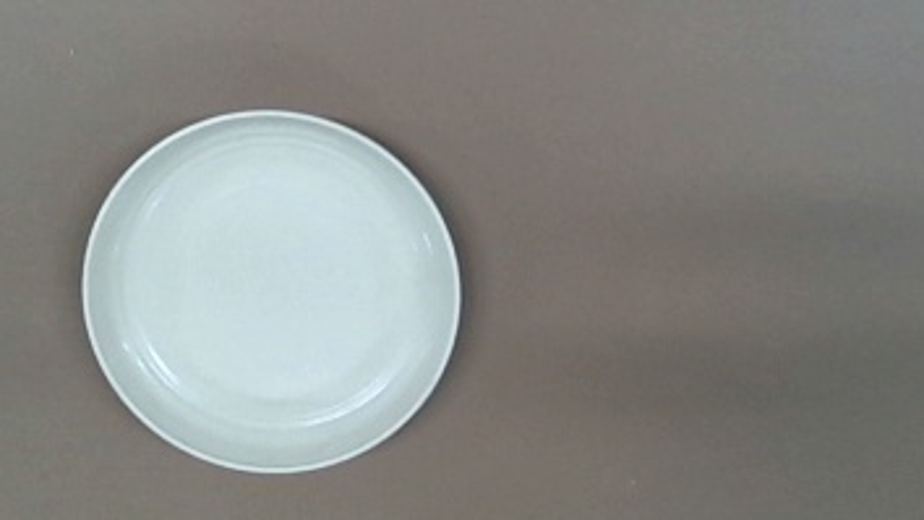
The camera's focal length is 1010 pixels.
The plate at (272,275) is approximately 19.8 cm in width.
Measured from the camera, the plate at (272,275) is 55.3 cm away.
